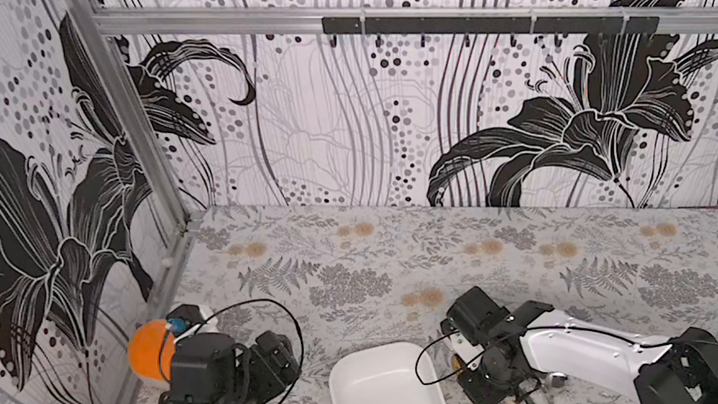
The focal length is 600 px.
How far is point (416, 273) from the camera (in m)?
1.15
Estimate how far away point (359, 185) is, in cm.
122.3
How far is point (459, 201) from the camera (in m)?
1.27
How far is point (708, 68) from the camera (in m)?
1.03
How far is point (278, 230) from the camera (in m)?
1.21
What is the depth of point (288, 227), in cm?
121.8
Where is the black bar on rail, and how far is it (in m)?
(331, 25), 0.923 m
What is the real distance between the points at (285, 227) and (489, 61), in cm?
51.7
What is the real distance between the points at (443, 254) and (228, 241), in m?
0.43
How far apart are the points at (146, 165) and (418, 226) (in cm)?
53.3
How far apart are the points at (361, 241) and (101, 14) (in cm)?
56.8
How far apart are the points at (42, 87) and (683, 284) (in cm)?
109.0
